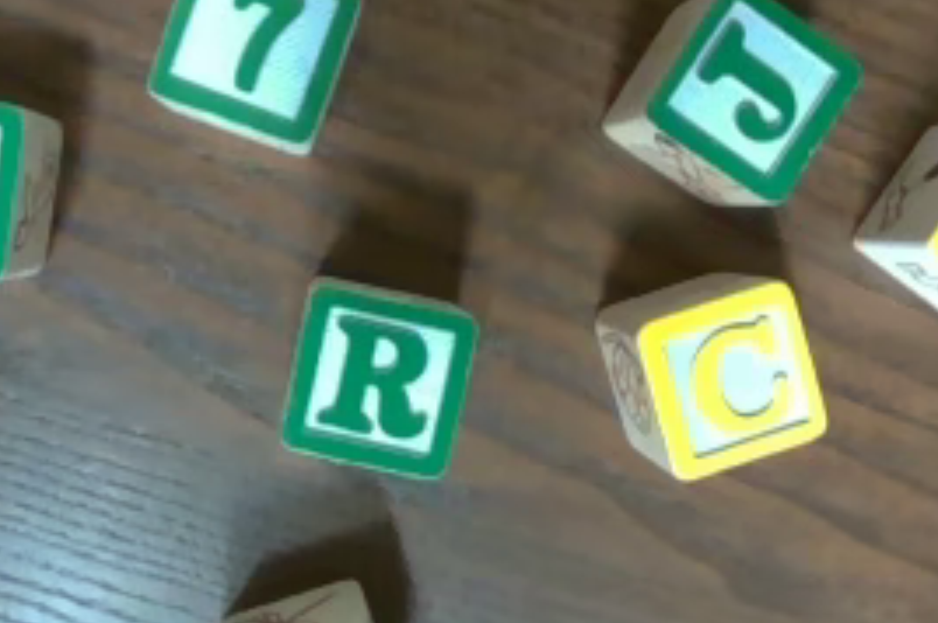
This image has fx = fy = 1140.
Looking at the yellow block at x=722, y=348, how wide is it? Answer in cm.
Probably around 3.0 cm.
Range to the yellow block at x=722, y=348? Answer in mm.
Approximately 201 mm.
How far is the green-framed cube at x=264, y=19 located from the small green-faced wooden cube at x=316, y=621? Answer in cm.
I get 11.1 cm.
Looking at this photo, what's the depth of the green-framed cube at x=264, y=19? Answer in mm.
Depth: 193 mm.
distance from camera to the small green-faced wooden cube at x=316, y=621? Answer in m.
Estimated at 0.215 m.
